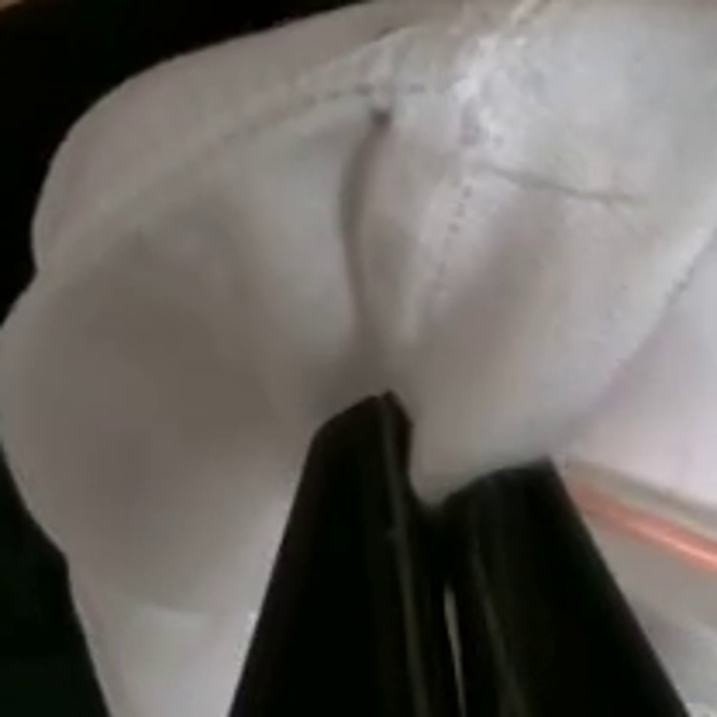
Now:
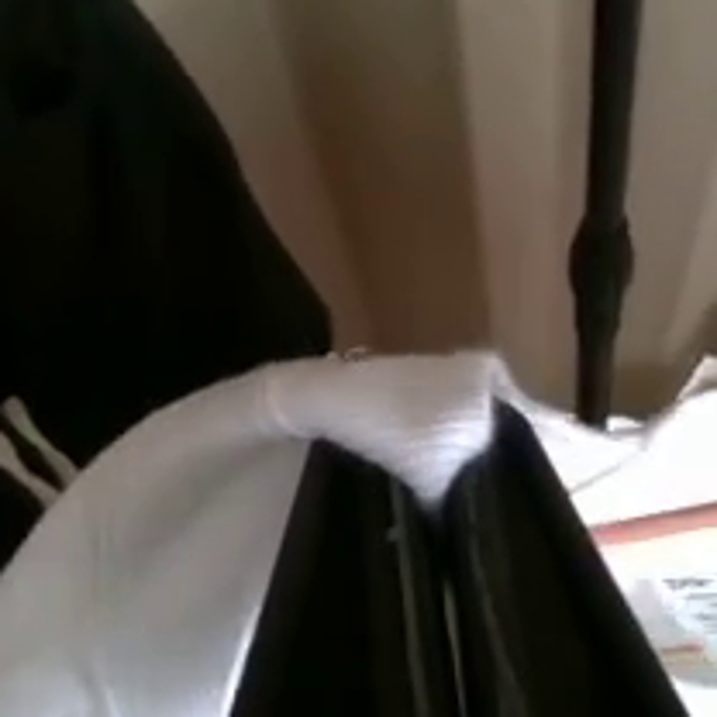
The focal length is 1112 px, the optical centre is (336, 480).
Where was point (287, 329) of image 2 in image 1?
hidden
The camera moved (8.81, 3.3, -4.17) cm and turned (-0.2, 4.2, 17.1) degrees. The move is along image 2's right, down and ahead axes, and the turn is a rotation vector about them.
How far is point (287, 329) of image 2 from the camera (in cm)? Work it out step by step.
Same point in image 1: hidden, so can't triangulate
Estimated depth ~ 73.7 cm
